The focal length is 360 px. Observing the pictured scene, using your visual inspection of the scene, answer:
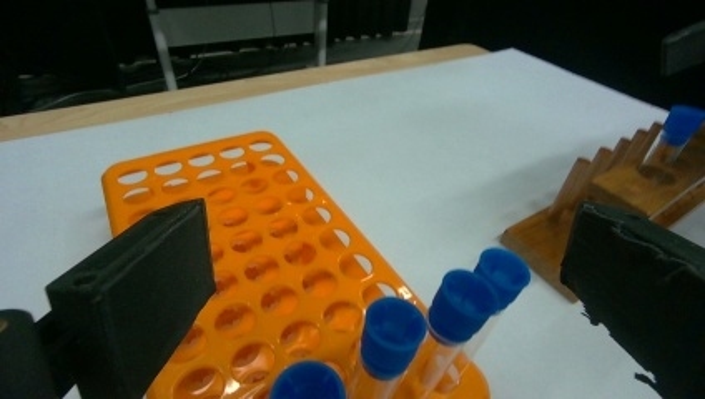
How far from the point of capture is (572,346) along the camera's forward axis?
226mm

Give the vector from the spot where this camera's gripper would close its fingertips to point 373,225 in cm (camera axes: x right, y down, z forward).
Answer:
(0.7, 1.3, 17.9)

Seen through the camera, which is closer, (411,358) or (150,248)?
(150,248)

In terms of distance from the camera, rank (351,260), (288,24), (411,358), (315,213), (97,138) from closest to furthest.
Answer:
1. (411,358)
2. (351,260)
3. (315,213)
4. (97,138)
5. (288,24)

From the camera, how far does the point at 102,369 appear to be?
0.056 meters

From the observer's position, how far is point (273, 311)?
6.95 inches

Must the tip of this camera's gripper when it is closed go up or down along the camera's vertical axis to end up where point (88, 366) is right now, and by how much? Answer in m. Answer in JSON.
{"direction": "down", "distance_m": 0.018}

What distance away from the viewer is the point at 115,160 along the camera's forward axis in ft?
1.071

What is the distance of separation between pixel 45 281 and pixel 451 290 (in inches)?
10.11

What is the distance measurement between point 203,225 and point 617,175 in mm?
242

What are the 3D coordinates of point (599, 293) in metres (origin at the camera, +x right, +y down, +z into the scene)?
(0.051, 0.019, 0.074)

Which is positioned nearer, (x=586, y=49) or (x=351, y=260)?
(x=351, y=260)

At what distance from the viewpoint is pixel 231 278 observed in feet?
0.616

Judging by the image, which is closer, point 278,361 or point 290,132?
point 278,361

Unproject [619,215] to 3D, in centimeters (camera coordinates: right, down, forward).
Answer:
(5.5, 0.3, 7.3)

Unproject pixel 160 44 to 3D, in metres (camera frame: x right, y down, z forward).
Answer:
(-0.802, -0.651, 1.493)

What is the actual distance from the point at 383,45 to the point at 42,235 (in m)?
2.597

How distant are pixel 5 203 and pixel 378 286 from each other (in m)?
0.295

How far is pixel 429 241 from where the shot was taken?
0.284 metres

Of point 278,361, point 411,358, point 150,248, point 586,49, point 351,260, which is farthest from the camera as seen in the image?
point 586,49

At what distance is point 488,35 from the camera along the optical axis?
1.287 metres

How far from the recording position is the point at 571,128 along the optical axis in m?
0.451

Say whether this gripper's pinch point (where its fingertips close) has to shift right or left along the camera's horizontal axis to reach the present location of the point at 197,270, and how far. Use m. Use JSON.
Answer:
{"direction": "left", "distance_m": 0.044}

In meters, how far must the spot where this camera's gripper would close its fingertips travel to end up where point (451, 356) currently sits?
0.048

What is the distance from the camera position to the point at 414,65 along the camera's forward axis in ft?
2.026

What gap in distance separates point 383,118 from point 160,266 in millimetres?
386

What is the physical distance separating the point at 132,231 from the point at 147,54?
7.556ft
